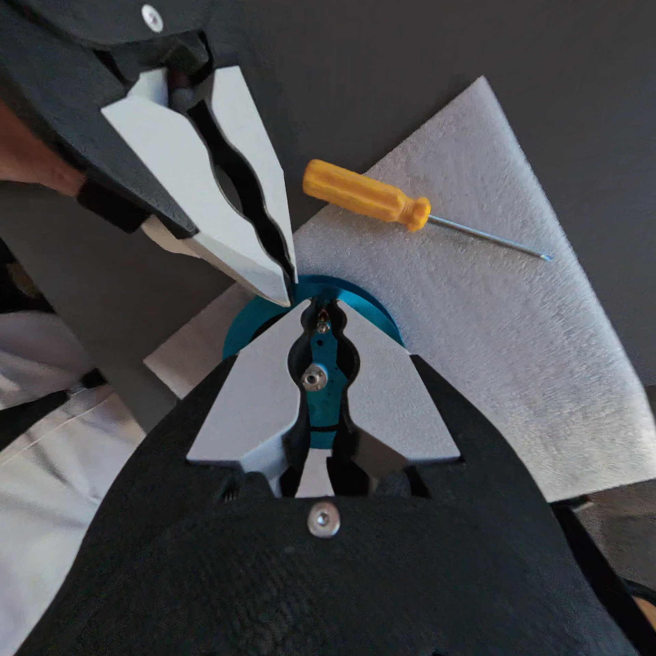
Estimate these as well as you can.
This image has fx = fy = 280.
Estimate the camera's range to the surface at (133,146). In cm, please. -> 8.6 centimetres or so.
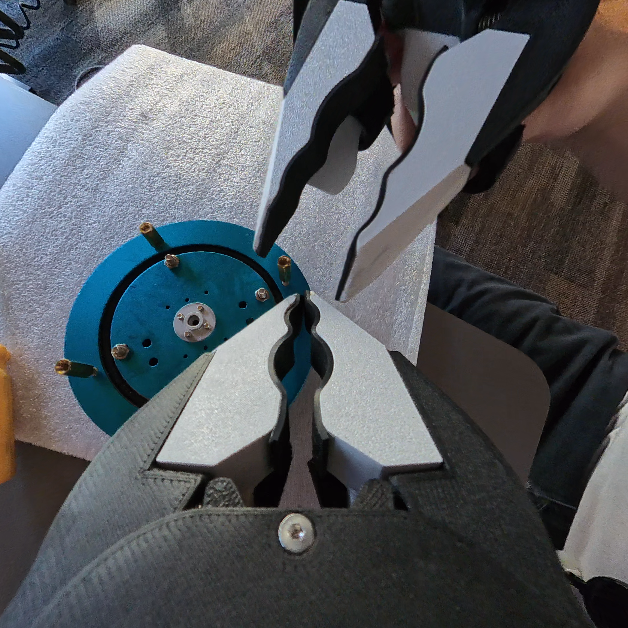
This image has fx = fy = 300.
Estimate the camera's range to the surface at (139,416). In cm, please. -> 7.3 centimetres or so.
